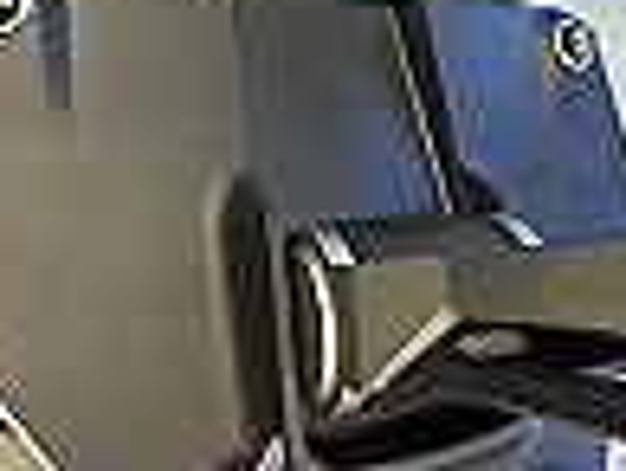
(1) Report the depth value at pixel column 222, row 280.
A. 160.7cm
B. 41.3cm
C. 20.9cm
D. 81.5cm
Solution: B
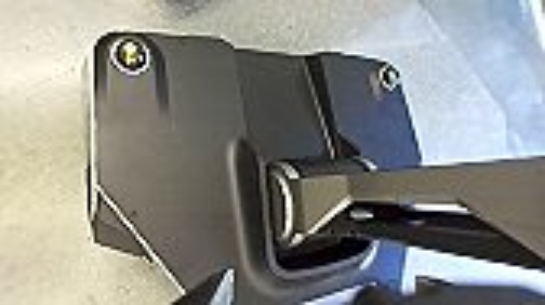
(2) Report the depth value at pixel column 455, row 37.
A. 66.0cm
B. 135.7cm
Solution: B
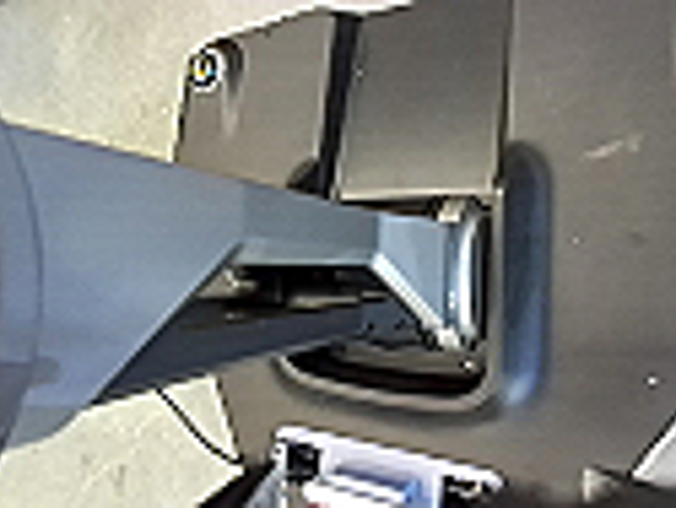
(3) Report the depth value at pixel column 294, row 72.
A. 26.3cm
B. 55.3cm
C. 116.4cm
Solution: B
